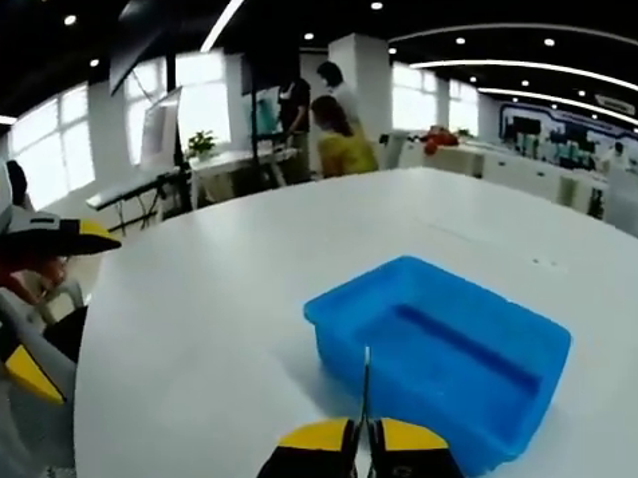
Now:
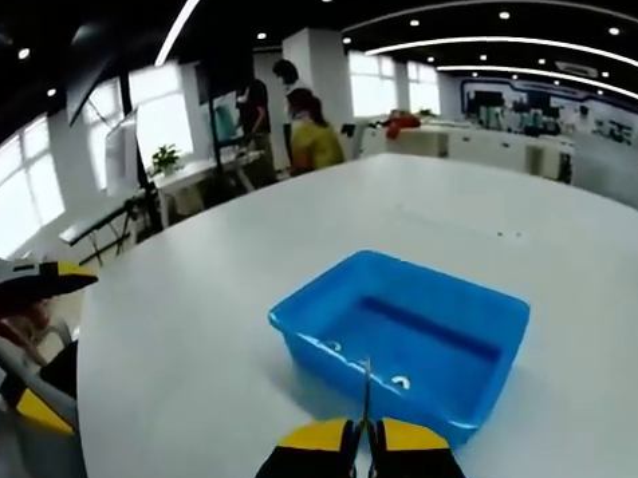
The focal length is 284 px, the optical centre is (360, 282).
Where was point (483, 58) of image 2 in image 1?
[524, 83]
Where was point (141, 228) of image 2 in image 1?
[170, 207]
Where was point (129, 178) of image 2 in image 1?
[165, 155]
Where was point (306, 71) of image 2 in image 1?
[351, 76]
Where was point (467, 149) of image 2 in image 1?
[502, 173]
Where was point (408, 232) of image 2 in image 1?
[446, 246]
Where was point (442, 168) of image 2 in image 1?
[479, 188]
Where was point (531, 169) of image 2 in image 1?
[564, 201]
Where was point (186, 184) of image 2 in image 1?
[220, 171]
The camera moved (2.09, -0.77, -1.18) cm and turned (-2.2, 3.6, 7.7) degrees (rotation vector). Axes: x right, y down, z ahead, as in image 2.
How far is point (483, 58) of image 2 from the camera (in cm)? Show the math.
Same point in image 1: (524, 83)
Lens distortion: too large to triangulate
Depth ≈ 397.4 cm
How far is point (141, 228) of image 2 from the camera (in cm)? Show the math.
Same point in image 1: (170, 207)
Lens distortion: too large to triangulate
Depth ≈ 171.0 cm
